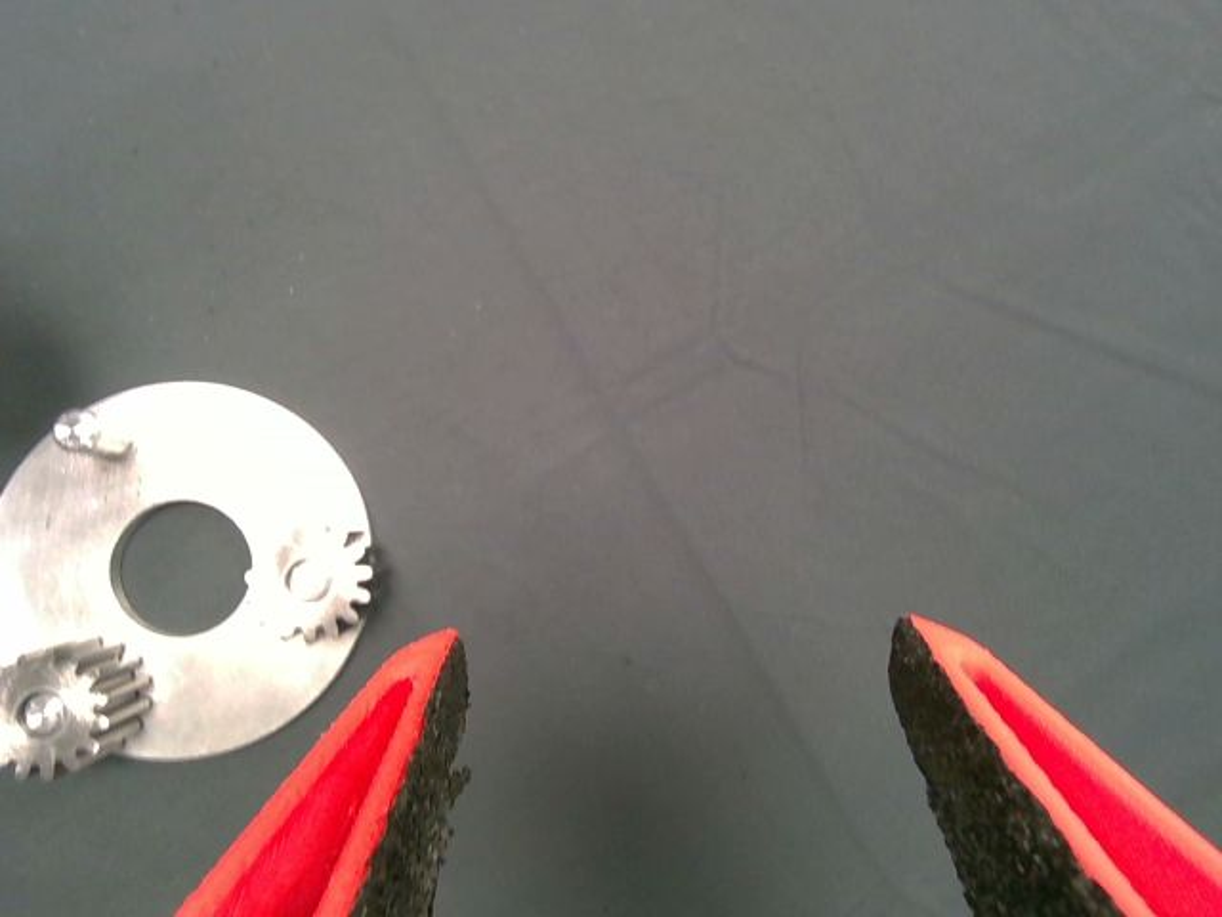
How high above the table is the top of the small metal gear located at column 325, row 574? 3.0 cm.
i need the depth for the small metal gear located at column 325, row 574 25.9 cm.
